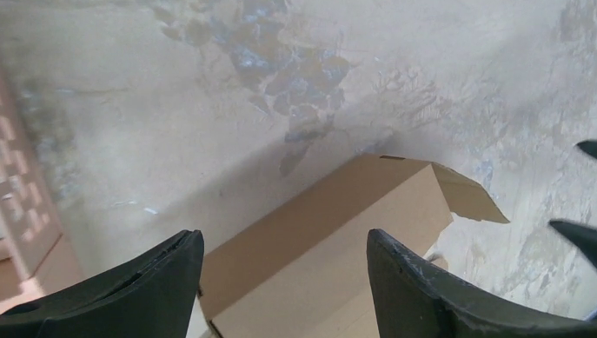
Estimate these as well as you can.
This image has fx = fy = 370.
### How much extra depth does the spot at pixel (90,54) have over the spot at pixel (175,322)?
5.4 inches

